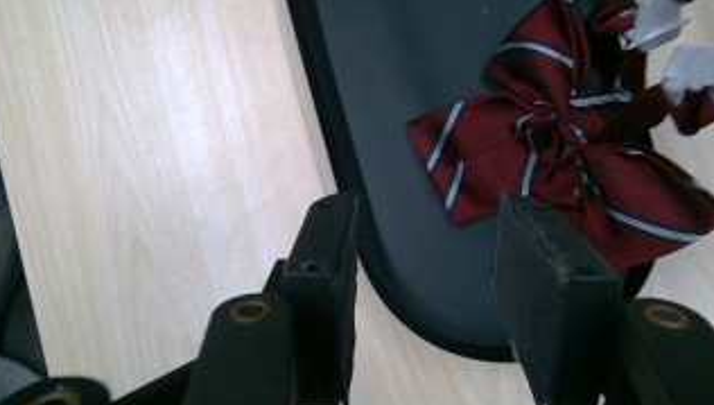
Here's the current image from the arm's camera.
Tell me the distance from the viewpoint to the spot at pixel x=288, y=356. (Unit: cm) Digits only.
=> 6.1
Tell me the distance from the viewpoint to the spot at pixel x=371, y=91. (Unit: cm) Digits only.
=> 27.6
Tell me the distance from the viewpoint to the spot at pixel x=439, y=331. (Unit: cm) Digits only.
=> 26.7
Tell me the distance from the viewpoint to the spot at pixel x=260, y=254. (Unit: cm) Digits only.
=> 28.2
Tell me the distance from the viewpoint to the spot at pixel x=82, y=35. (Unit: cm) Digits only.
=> 30.0
